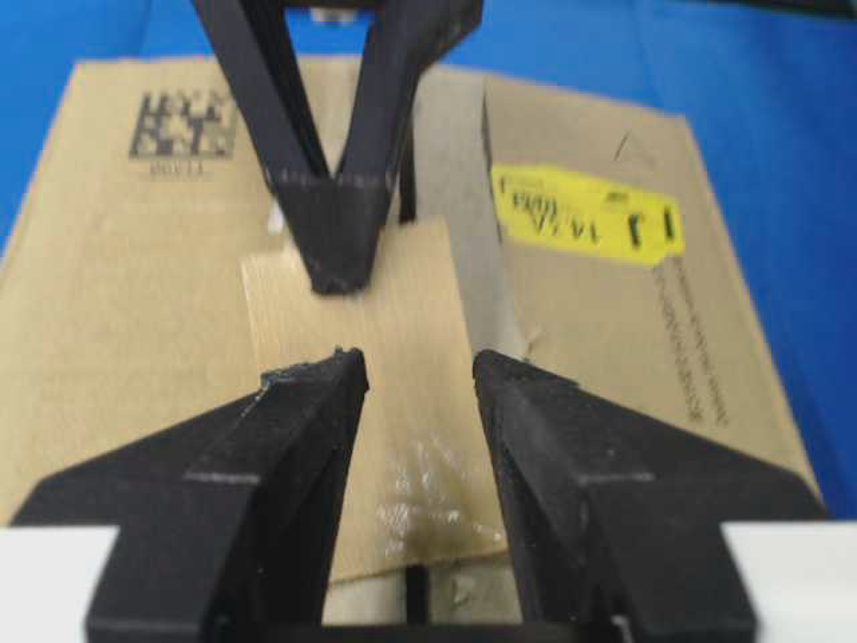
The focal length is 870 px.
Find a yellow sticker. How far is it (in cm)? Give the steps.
Location: (581, 216)
Opposite edges: (494, 196), (683, 236)
Apparent span = √((683 - 494)² + (236 - 196)²) = 193 px
Actual span ≈ 6.0 cm
Depth = focal length · actual span / apparent span = 870 · 6.0 / 193 = 27.0 cm
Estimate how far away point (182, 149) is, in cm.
25.9
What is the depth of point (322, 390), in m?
0.130
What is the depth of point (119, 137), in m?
0.261
